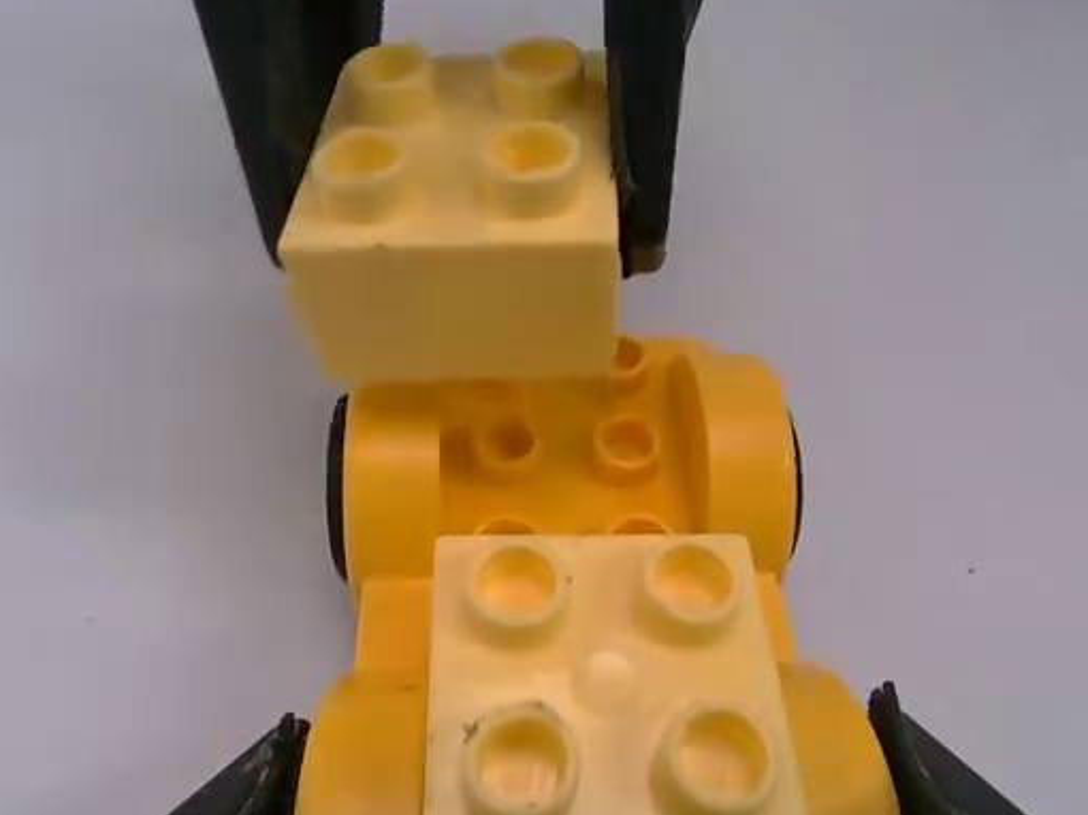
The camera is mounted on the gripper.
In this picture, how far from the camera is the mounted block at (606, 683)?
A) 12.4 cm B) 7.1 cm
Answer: B) 7.1 cm
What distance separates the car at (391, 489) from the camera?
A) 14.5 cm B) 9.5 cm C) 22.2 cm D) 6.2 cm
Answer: B) 9.5 cm
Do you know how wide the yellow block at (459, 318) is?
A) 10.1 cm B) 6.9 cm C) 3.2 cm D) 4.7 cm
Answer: C) 3.2 cm
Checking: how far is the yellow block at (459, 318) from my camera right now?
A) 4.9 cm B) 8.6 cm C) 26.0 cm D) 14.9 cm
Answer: B) 8.6 cm
